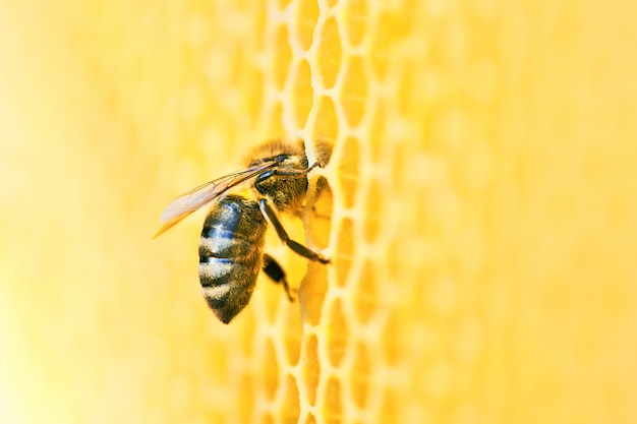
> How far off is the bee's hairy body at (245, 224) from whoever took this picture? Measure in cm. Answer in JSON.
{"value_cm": 7.1}
